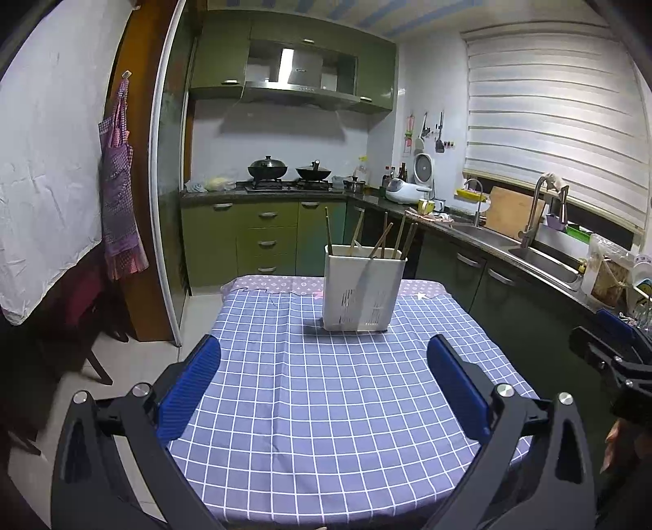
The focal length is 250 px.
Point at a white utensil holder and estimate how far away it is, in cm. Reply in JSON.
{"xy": [361, 288], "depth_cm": 44.6}
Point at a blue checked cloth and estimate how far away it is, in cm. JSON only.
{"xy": [313, 425], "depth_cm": 28.6}
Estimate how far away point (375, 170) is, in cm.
231.5
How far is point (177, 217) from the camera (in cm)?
156.2
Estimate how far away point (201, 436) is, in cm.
24.2
